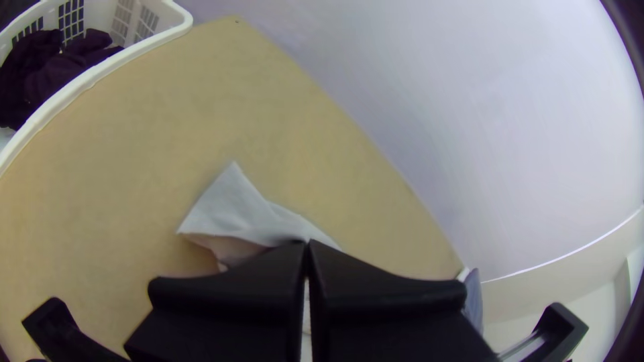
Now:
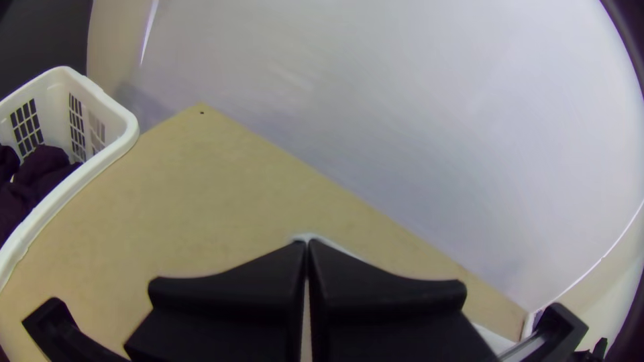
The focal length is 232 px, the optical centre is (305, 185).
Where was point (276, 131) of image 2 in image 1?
[285, 48]
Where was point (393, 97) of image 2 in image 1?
[379, 43]
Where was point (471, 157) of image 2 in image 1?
[432, 105]
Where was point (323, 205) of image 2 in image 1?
[309, 98]
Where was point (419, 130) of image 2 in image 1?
[394, 72]
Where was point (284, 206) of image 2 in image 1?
[283, 89]
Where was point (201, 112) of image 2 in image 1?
[236, 22]
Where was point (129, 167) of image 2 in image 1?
[185, 44]
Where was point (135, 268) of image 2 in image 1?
[184, 97]
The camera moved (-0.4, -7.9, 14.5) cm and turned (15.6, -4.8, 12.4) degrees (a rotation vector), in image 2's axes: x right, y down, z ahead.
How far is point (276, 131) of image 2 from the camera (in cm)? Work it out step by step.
In image 1: (285, 48)
Lens distortion: too large to triangulate
Estimated depth ≈ 48.5 cm
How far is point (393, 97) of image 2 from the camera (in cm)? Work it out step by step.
In image 1: (379, 43)
Lens distortion: too large to triangulate
Estimated depth ≈ 37.4 cm
